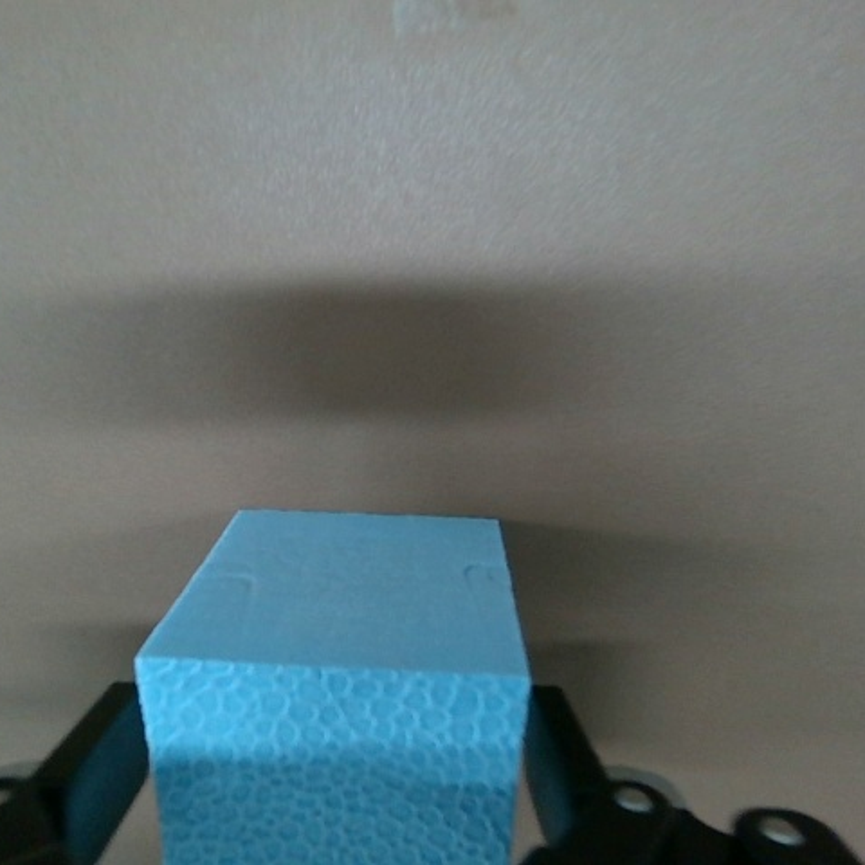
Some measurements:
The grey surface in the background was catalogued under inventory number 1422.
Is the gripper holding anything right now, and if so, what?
Yes, it has a light blue foam-like block between its two black fingers.
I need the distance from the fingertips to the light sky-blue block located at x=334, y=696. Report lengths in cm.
Around 6.0 cm.
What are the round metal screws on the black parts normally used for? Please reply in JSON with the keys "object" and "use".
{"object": "screws", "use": "fastening parts together"}
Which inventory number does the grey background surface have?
Its inventory number is 1422.
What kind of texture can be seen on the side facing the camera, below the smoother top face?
It has a bumpy, cell-like pattern of small rounded shapes packed together.
